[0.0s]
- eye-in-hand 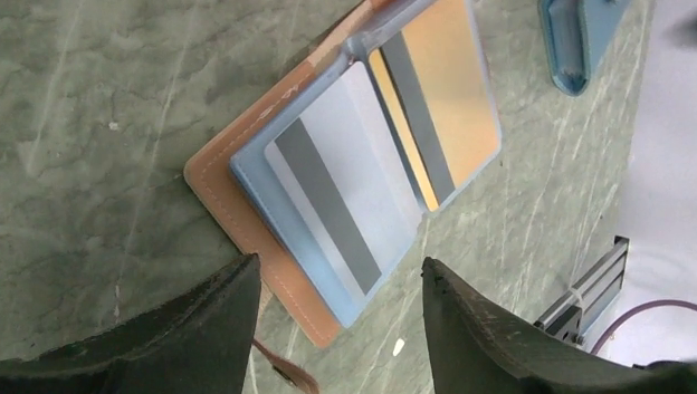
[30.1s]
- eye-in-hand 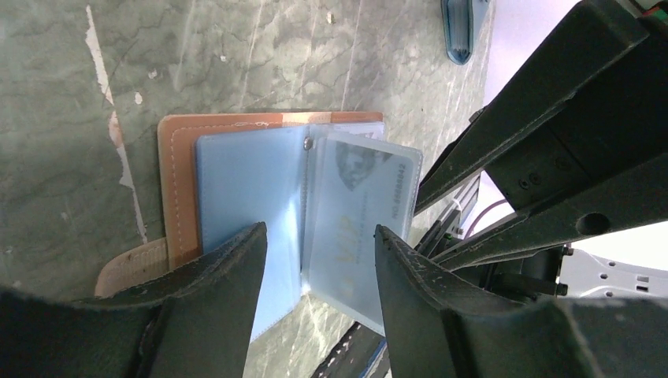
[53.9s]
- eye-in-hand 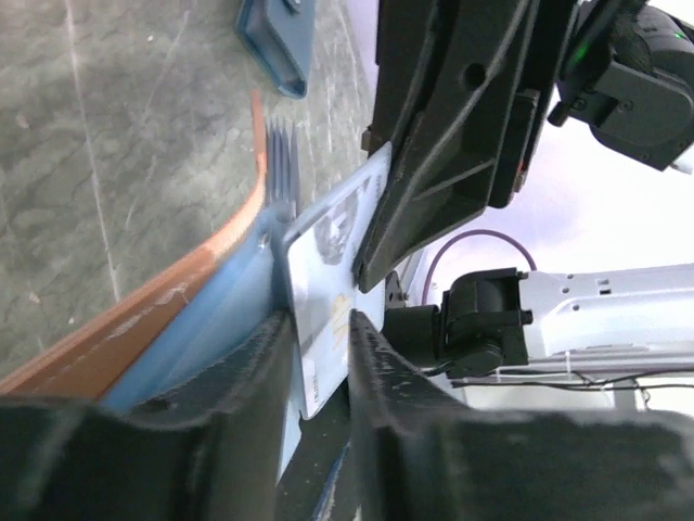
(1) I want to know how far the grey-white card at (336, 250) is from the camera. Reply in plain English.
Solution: It's roughly 151 mm from the lens.
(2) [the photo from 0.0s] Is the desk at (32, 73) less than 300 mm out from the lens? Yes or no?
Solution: Yes
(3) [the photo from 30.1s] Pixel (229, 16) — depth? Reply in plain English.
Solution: Somewhere near 125 mm.
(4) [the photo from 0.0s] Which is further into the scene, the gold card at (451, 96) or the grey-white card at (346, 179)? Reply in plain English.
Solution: Farther: the gold card
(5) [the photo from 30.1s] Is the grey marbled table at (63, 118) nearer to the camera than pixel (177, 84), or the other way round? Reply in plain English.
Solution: I'd say the grey marbled table at (63, 118).
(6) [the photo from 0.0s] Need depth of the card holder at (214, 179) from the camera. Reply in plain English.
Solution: It's 154 mm away.
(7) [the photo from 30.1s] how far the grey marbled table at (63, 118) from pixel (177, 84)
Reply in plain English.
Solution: It's about 35 mm.
